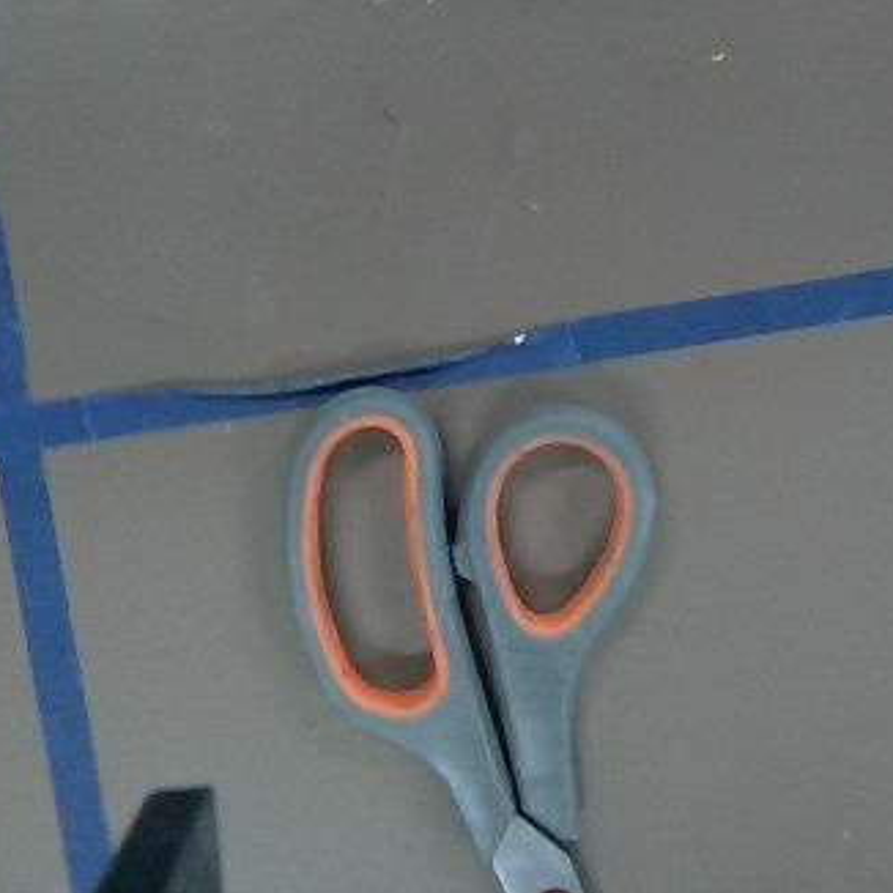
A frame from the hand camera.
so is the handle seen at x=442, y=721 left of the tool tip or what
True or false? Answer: True
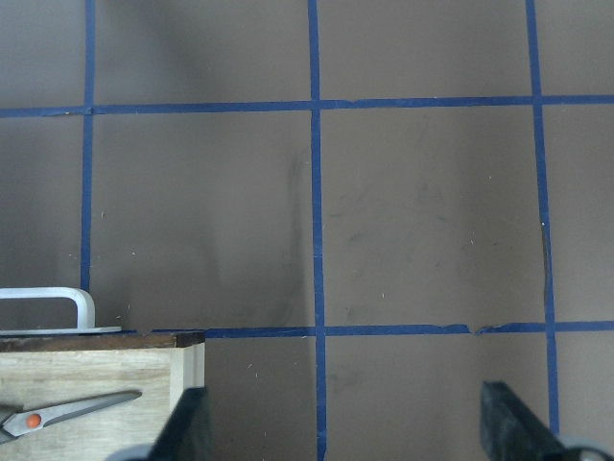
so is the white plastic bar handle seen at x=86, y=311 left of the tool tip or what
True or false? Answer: True
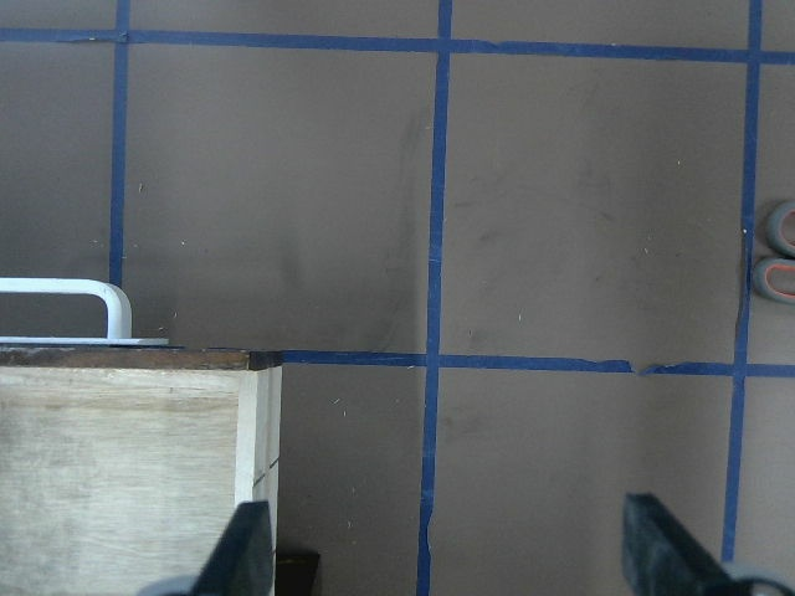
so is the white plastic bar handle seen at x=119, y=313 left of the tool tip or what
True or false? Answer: True
